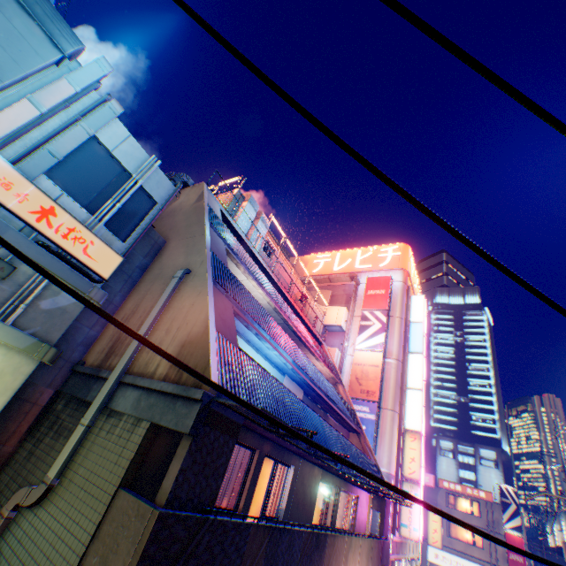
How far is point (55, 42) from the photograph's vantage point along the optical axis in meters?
5.76

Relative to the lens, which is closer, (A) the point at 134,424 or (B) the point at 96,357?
(A) the point at 134,424

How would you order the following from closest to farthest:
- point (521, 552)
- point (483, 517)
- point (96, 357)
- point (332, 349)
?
point (521, 552) < point (96, 357) < point (332, 349) < point (483, 517)

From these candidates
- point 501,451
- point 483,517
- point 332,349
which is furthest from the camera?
point 501,451

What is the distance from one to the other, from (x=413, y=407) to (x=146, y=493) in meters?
24.1

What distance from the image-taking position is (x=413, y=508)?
66.7 feet

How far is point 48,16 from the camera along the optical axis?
225 inches

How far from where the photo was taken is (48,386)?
306 inches

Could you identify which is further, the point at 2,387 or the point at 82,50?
the point at 82,50

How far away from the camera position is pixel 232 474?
323 inches

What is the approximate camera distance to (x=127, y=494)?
4949 mm

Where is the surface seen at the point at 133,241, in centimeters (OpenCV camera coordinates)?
(-382, -105, 721)

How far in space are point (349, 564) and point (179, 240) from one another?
14.0 metres

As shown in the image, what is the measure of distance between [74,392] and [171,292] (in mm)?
3577

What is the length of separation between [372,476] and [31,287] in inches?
266

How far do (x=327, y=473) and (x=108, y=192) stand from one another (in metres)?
13.8

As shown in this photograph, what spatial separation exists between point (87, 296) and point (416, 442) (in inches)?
1005

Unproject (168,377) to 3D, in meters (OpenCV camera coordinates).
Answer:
(-2.54, 2.09, 6.29)

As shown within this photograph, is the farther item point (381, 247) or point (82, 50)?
point (381, 247)

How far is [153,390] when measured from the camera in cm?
619

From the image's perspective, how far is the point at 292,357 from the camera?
1248 cm

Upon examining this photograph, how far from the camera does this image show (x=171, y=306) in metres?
8.09

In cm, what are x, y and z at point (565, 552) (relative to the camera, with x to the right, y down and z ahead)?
(2440, 2325, 2444)
